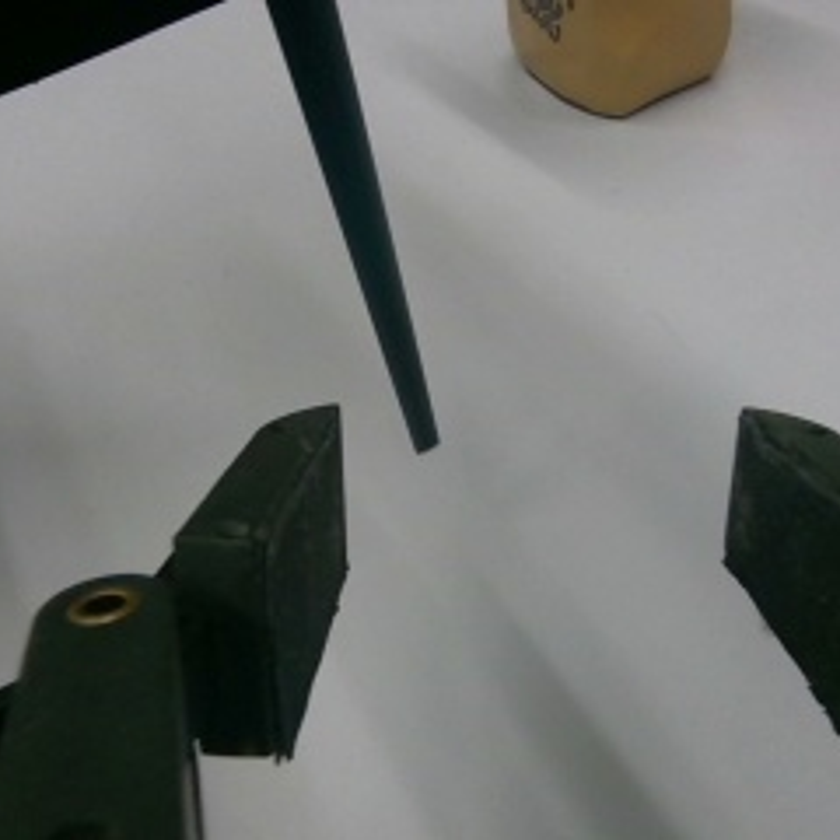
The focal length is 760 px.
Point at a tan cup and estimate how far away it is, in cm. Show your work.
Location: (614, 54)
Opposite edges: (519, 57), (719, 57)
Apparent size = 719 - 519 = 200 px
Actual size: about 7.0 cm
Distance from the camera = focal length * actual size / apparent size = 760 * 7.0 / 200 = 26.6 cm
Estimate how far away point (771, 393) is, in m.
0.185
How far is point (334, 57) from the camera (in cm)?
7.6
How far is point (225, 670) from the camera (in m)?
0.069
